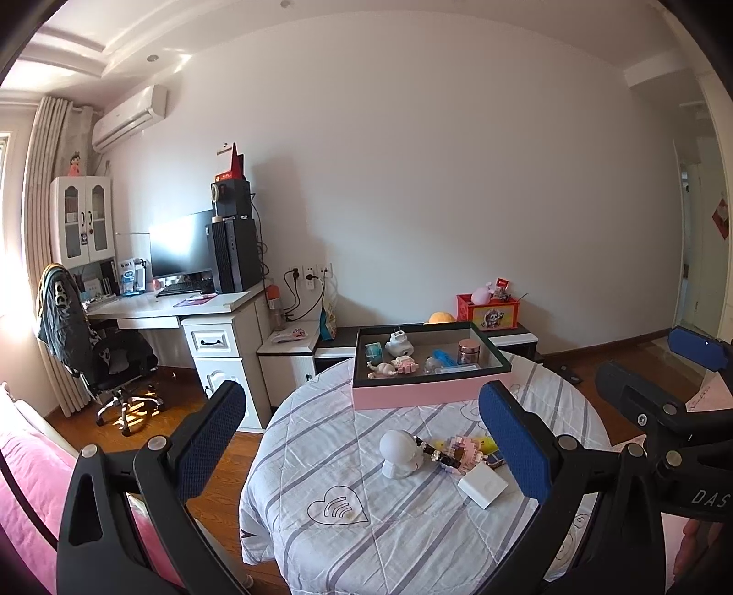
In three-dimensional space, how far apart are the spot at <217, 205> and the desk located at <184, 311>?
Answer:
That's roughly 0.6 m.
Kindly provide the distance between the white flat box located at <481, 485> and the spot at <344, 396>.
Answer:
Roughly 0.3 m.
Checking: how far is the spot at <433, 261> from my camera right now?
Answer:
Around 1.6 m.
